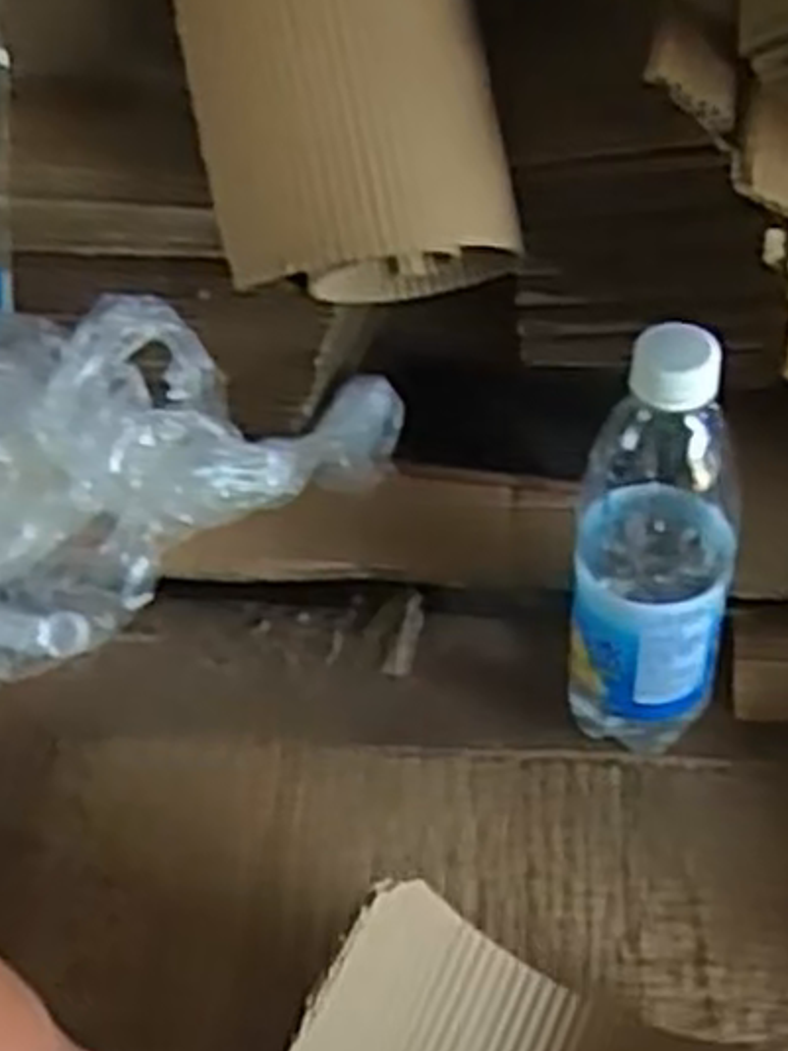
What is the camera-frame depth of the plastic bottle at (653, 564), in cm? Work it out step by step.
Edges: (681, 323), (632, 751)
Real span across the view ≈ 18.3 cm
Apparent span = √((681 − 632)² + (751 − 323)²) = 431 px
Focal length ≈ 1420 px
Depth = focal length × real span / apparent span = 1420 × 18.3 / 431 = 60.3 cm
